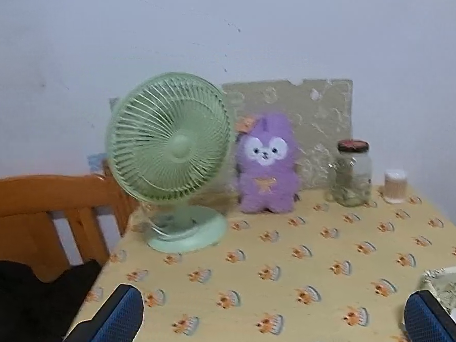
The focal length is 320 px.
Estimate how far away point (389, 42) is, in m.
0.684
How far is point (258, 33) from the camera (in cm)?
65.7
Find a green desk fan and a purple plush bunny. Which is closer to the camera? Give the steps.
Green desk fan: at (169, 136), depth ≈ 45.7 cm
Purple plush bunny: at (266, 152), depth ≈ 68.3 cm
Compare the depths: 45.7 < 68.3
Closer: green desk fan
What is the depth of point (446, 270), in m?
0.321
